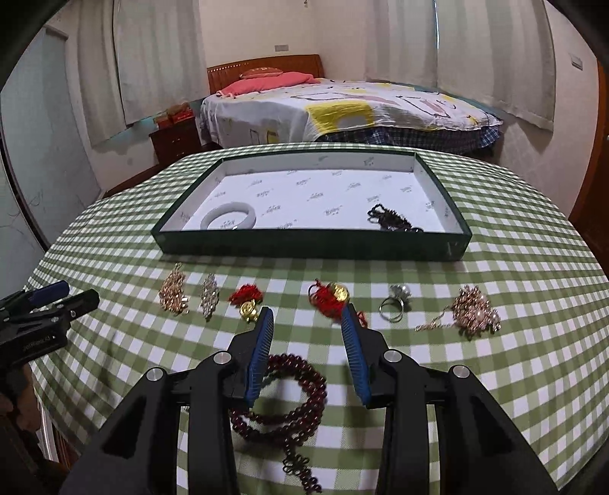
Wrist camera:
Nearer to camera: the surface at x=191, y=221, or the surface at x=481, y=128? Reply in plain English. The nearer one is the surface at x=191, y=221.
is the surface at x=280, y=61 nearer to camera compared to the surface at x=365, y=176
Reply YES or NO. NO
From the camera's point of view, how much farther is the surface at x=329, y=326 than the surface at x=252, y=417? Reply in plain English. The surface at x=329, y=326 is farther by 5.0 cm.
